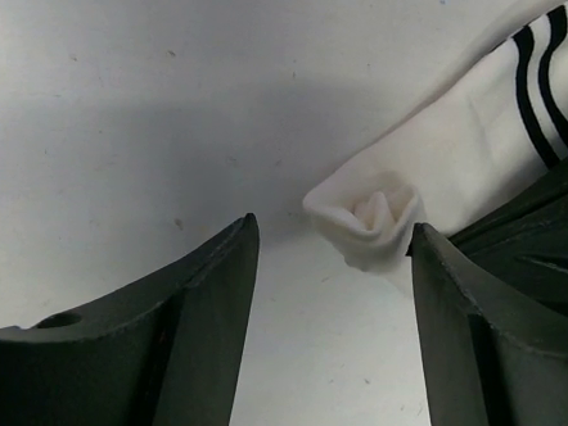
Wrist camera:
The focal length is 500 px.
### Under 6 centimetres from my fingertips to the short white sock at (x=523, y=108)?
no

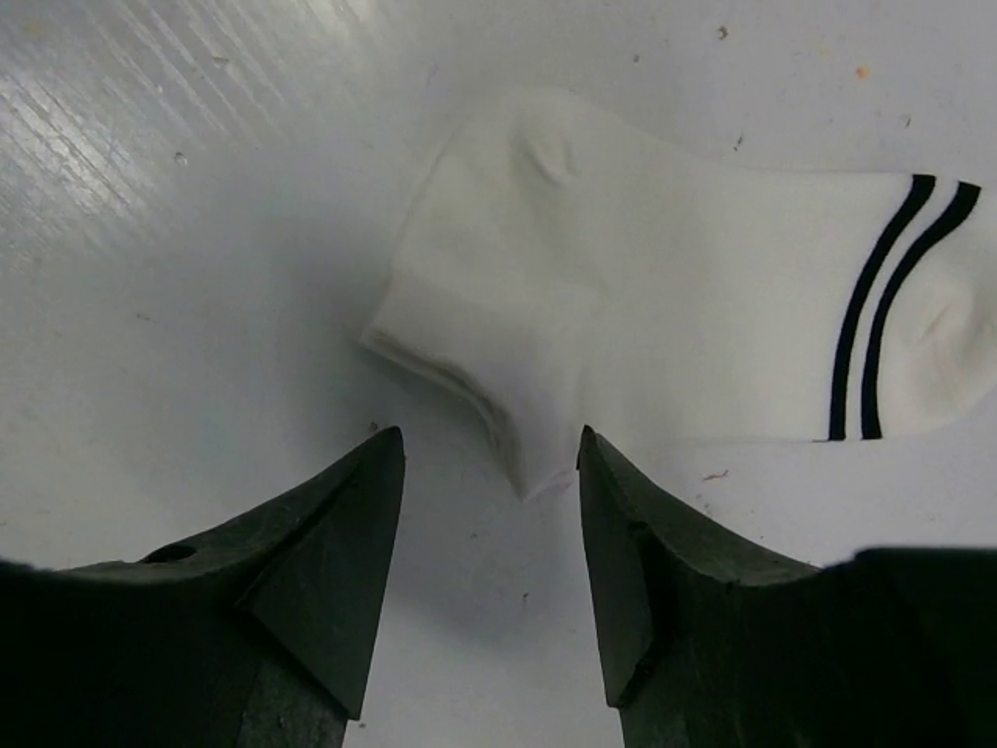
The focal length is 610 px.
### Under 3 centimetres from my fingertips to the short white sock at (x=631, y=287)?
no

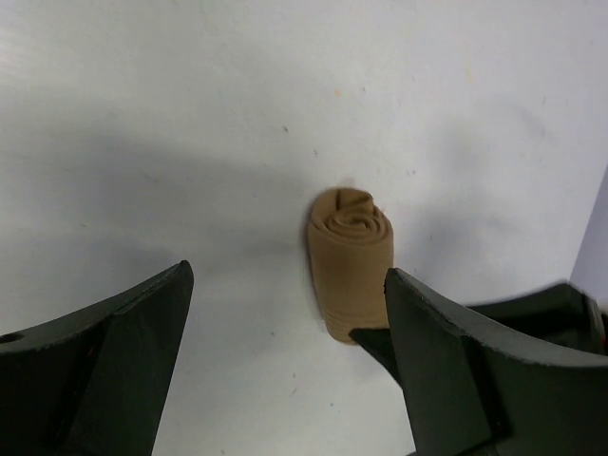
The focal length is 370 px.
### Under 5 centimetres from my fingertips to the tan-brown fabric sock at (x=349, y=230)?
no

